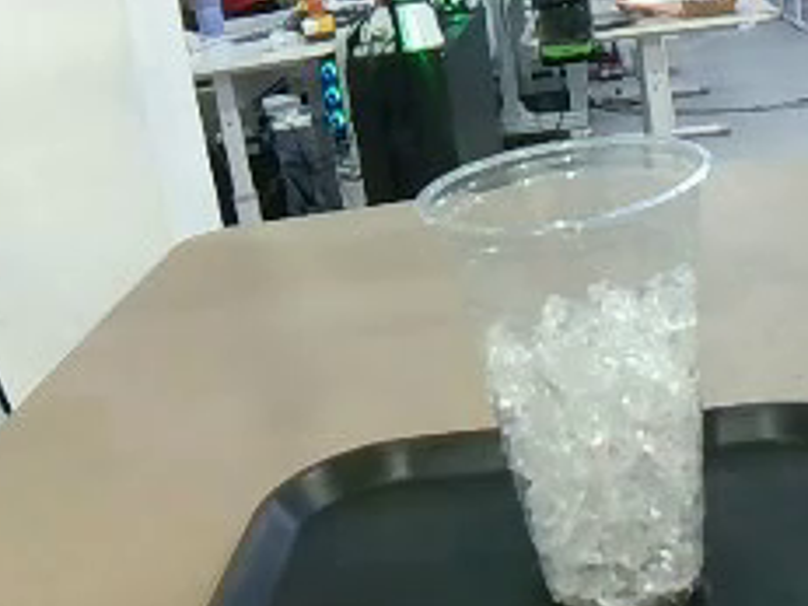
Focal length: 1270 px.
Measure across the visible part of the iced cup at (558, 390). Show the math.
Real size ≈ 14.5 cm
Edges: (555, 596), (563, 144)
Size in the image = √((563 − 555)² + (596 − 144)²) = 452 px
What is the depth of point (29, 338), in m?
1.93
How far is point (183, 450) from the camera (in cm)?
59.2
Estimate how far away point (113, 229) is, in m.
1.87
